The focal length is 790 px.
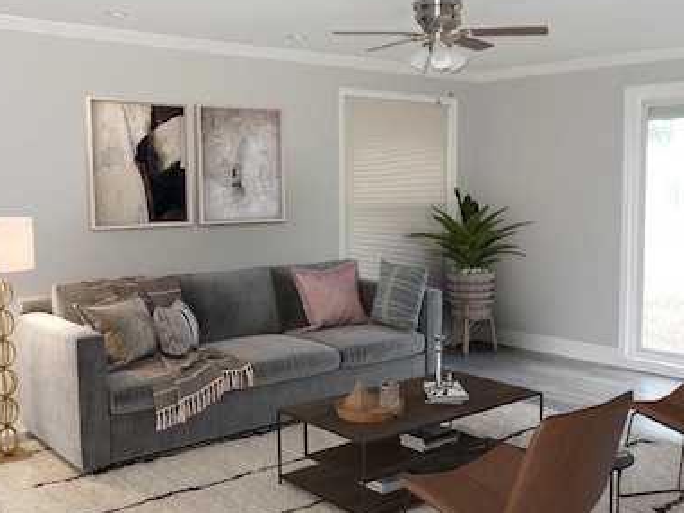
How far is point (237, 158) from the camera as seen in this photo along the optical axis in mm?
5766

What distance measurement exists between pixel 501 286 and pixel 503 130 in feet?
4.67

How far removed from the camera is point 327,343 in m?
5.08

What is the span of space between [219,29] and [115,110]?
2.80ft

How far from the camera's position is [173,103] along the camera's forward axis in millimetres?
5441

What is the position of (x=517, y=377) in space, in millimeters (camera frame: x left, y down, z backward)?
(-1349, 929, -5979)

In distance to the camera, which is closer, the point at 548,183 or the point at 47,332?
the point at 47,332

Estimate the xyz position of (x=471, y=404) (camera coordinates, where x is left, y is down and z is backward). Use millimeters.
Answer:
(-639, 731, -3862)

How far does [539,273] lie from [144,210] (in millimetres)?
3458

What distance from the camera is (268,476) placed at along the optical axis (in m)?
4.00

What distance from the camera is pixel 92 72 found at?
5108mm

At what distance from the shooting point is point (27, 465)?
13.9 feet

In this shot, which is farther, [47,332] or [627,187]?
[627,187]

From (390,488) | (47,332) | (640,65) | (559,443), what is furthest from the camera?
(640,65)

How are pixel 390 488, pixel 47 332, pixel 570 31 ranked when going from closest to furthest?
pixel 390 488, pixel 47 332, pixel 570 31

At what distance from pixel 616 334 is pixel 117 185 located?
4.03m

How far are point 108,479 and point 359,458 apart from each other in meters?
1.30

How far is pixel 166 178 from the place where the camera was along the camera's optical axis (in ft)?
17.8

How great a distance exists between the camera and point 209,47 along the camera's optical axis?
5549 millimetres

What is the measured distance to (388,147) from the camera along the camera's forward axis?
22.0ft

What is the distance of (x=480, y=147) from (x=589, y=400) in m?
2.86

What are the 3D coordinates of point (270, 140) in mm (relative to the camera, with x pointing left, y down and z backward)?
(531, -863, -5928)

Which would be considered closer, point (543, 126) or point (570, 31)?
point (570, 31)
